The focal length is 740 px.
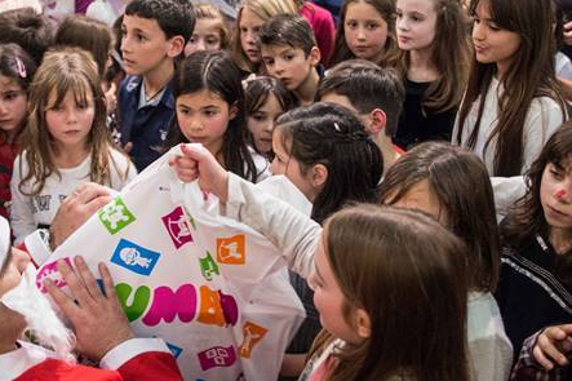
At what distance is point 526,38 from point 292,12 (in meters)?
1.10

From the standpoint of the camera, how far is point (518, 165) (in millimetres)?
2492

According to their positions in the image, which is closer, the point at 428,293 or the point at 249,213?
the point at 428,293

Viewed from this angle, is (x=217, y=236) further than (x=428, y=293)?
Yes

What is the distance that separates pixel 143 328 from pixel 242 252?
30 centimetres

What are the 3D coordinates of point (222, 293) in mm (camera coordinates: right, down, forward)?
(-160, 254, 1873)

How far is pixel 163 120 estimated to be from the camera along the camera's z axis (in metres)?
2.95

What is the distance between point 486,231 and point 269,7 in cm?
176

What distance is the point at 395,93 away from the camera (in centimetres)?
260

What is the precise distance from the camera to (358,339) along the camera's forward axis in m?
1.40

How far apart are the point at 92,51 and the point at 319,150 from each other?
1531 mm

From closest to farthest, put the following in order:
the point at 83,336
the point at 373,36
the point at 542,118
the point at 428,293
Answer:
the point at 428,293 < the point at 83,336 < the point at 542,118 < the point at 373,36

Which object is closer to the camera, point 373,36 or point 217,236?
point 217,236

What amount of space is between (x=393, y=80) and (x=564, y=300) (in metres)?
1.04

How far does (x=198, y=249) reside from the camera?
186cm

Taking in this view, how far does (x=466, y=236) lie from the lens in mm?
1785

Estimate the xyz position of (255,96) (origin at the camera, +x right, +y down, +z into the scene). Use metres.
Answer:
(-0.12, -0.36, 2.81)

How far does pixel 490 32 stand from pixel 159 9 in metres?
1.28

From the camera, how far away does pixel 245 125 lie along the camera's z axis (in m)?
2.67

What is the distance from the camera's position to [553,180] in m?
1.92

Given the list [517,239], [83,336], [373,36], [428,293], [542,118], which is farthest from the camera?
[373,36]

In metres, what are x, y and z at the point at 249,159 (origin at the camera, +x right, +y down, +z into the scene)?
(-0.13, -0.11, 2.60)

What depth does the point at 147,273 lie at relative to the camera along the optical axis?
6.02 feet
